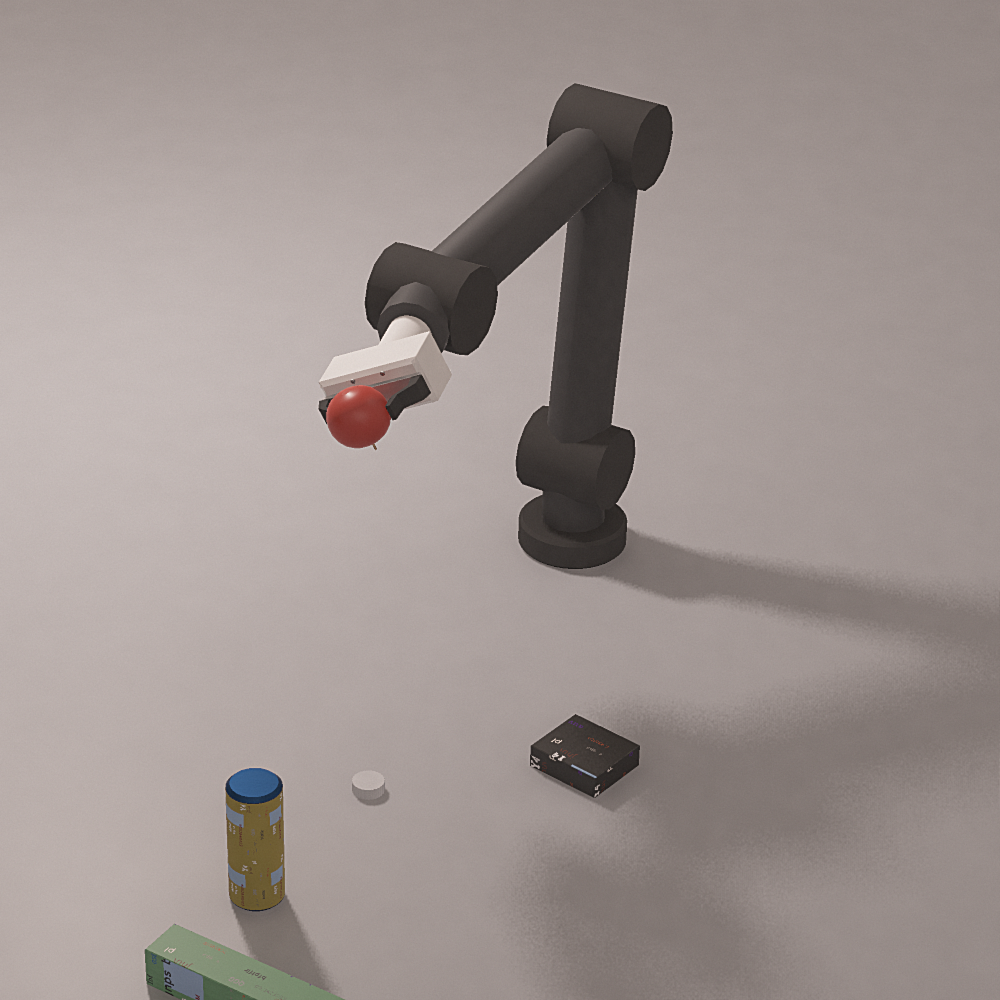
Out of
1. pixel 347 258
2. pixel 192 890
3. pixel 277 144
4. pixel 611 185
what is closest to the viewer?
pixel 192 890

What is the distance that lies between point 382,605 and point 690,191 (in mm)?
1192

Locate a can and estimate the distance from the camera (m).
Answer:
[255, 839], 2.521 m

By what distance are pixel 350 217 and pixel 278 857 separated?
1529mm

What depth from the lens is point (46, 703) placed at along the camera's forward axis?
112.22 inches

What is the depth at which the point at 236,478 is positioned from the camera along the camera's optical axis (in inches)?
128.14

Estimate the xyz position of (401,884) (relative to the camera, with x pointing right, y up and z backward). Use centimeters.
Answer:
(-9.4, -36.7, -260.9)

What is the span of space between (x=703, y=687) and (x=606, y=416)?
339mm

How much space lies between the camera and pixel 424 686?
9.492 ft

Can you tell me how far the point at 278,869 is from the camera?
8.378 feet

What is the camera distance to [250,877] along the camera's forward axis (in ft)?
8.35

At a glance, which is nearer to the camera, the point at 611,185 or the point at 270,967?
the point at 270,967

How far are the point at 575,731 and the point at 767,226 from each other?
4.298 feet

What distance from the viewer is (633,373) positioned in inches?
138.01

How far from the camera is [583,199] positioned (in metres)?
2.88

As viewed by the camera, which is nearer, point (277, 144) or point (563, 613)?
point (563, 613)

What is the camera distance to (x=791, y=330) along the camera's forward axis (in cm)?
361.9

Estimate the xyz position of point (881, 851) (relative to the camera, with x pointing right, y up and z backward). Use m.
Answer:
(0.373, -0.343, -2.670)
